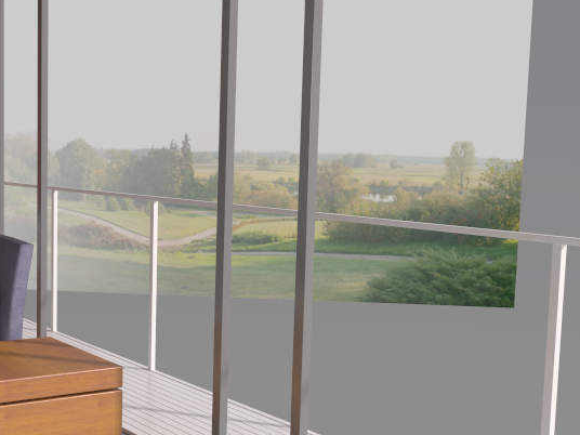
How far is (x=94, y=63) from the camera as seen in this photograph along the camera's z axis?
78.9 ft

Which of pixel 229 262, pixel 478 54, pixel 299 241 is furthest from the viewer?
pixel 478 54

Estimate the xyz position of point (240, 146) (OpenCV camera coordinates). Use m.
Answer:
(-1.24, -1.77, 24.12)

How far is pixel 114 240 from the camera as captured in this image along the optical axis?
24.3 meters

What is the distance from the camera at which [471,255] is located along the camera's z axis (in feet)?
79.5

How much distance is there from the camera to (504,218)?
79.3 feet

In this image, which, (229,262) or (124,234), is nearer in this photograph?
(229,262)

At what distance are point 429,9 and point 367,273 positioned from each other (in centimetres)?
657

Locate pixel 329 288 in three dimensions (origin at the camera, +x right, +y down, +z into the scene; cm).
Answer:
(98, 179, 2432)

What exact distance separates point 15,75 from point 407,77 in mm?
9806

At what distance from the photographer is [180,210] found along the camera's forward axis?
24246 millimetres

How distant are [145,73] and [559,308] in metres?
21.5

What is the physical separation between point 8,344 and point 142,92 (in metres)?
20.9

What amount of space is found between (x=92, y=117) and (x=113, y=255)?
3.57 meters

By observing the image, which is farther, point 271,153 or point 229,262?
point 271,153

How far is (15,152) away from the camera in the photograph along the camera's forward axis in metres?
24.2

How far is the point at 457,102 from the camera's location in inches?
945

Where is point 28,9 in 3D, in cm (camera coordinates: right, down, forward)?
(-659, -527, 2396)

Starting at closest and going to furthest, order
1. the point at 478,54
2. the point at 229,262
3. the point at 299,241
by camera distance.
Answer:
the point at 299,241, the point at 229,262, the point at 478,54

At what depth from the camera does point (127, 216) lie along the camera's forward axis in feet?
79.6

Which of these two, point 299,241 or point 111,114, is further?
point 111,114

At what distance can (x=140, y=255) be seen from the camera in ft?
79.8

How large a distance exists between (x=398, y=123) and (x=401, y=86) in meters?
0.92
